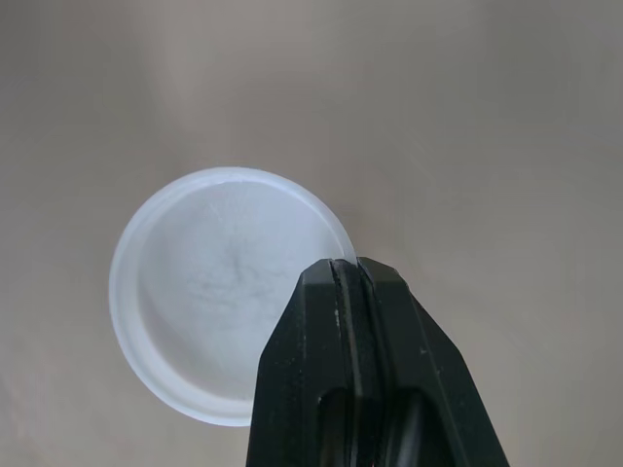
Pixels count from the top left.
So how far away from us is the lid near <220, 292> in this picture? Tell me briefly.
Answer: It's roughly 0.108 m from the lens.
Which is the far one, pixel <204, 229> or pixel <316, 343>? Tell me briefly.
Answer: Pixel <204, 229> is farther.
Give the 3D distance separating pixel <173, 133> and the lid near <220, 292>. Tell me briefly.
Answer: approx 0.059 m
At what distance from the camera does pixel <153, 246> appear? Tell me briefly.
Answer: 0.104 m from the camera.
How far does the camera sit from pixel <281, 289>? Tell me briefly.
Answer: Somewhere near 0.109 m.
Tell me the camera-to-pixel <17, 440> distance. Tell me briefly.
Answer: About 0.134 m.
